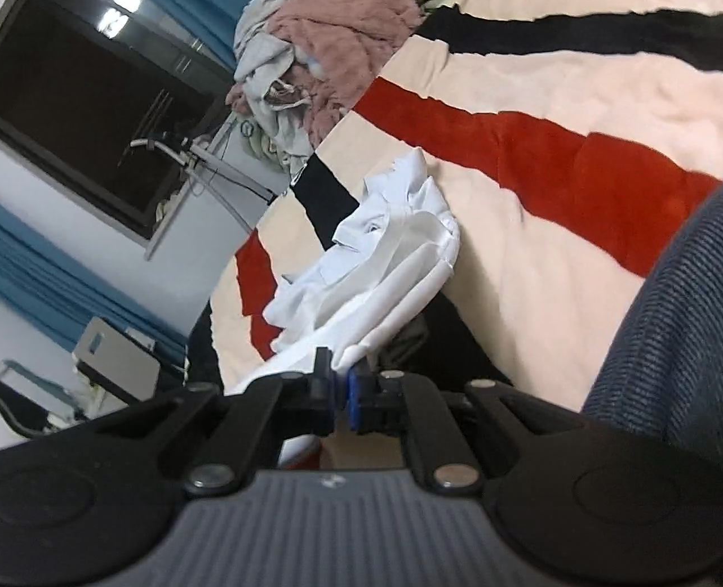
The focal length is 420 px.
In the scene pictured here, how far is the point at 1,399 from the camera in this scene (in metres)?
1.22

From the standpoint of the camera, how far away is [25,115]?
146.9cm

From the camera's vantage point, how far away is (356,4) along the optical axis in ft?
3.75

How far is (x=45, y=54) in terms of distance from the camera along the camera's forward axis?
4.545 ft

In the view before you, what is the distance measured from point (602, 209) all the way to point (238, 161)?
1700mm

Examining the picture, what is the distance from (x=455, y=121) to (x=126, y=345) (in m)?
1.51

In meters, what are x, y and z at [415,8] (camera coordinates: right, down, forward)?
(0.198, -0.956, 1.171)

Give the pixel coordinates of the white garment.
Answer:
(384, 256)

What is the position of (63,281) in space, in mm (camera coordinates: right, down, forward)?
(-1473, -27, 1702)

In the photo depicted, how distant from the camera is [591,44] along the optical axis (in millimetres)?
339

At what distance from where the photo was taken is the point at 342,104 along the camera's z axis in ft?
4.41

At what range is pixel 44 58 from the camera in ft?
4.57

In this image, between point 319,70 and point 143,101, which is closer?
point 319,70

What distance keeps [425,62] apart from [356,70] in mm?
581

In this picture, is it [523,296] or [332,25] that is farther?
[332,25]

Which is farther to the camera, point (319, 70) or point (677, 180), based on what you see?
point (319, 70)

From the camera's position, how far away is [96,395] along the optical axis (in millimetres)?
1471

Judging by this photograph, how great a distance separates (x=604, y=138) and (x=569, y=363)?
7.07 inches

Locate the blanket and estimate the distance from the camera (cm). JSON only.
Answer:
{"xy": [581, 75], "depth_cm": 33.5}
